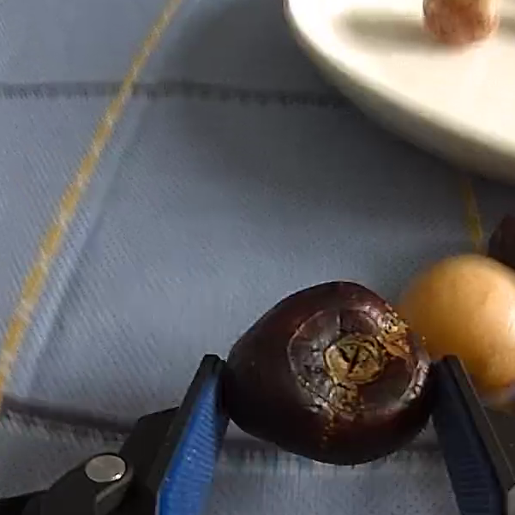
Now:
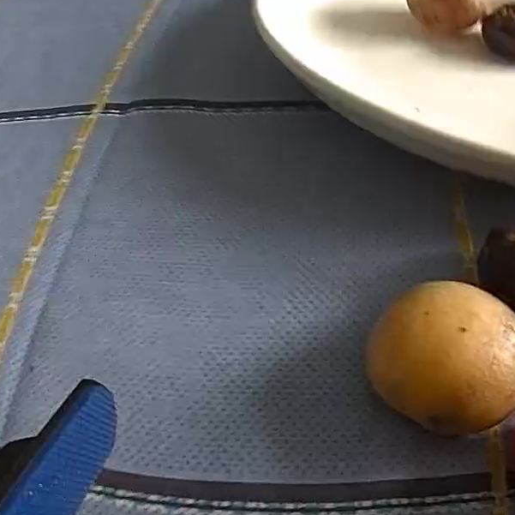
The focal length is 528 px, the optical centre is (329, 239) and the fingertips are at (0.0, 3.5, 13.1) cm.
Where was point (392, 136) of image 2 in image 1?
[408, 134]
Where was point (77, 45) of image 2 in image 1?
[102, 28]
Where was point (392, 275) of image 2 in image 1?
[409, 256]
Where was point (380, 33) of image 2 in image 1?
[397, 41]
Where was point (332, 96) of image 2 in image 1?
[357, 93]
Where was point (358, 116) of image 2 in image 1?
[379, 113]
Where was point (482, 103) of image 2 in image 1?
[492, 109]
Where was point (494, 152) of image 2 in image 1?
[503, 154]
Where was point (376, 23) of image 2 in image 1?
[393, 31]
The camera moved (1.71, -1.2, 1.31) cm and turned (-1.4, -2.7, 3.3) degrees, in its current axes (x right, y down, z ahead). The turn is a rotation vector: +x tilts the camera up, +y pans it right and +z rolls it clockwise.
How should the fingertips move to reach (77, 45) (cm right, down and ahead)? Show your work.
Same point in image 1: (102, 28)
Lens distortion: too large to triangulate
Depth by eye ≈ 27.1 cm
Right of the camera ≈ -14.8 cm
Down from the camera ≈ -11.4 cm
From the fingertips = (right, down, depth) − fingertips = (-14.8, -11.4, 27.1) − (0.0, 3.5, 13.1) = (-14.8, -14.9, 14.0) cm
Between the fingers? no
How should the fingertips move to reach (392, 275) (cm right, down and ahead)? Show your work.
Same point in image 1: (409, 256)
Lens distortion: small
Without the rotation = (409, 256) rotated by (1.4, 2.7, -3.3) degrees = (435, 238)
Parallax in x = 435 − 392 = 43 px
Pixels from centre = 435 − 329 = 106 px
Depth = (focal length × move right − pixels from centre × move ahead) / parallax = (528 × 1.71 − 106 × 1.31) / 43 = (902.88 − 138.86) / 43 = 764.02 / 43 = 17.8 cm
Right of the camera = (x − centre x) × depth / focal length = (392 − 329) × 17.8 / 528 = 2.1 cm
Down from the camera = (y − centre y) × depth / focal length = (275 − 239) × 17.8 / 528 = 1.2 cm
From the fingertips = (right, down, depth) − fingertips = (2.1, 1.2, 17.8) − (0.0, 3.5, 13.1) = (2.1, -2.3, 4.7) cm
Between the fingers? no
